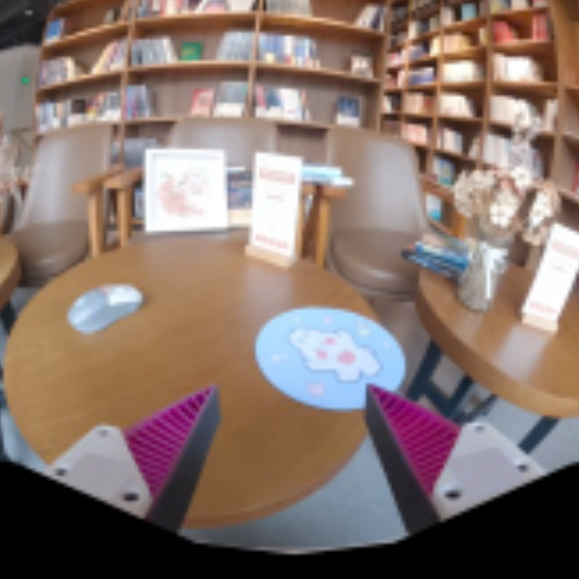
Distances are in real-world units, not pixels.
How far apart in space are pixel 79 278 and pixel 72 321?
170mm

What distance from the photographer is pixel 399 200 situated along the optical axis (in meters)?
1.227

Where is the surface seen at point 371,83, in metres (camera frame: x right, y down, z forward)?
(0.575, -1.447, 1.789)

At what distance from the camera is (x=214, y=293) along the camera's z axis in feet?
1.688

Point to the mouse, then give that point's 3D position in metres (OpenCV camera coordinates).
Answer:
(104, 307), at (-0.261, 0.028, 0.384)

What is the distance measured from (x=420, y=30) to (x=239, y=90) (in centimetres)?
263.4

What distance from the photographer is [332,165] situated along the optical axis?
1150 mm

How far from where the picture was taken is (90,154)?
1.002m

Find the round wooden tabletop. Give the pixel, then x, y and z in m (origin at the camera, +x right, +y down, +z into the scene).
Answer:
(211, 332), at (-0.109, 0.060, 0.425)

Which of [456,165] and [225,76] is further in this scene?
[456,165]

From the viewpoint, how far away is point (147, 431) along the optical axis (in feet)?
0.342

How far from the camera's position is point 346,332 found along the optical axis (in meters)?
0.450

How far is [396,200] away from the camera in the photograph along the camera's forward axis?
1.225m

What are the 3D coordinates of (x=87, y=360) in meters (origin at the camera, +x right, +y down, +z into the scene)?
(-0.263, 0.096, 0.334)

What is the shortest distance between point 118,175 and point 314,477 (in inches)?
39.75

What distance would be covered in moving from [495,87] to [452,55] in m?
0.709

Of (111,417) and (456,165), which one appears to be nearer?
(111,417)

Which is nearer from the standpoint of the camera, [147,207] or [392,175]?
[147,207]

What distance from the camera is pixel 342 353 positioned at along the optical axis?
0.409 metres
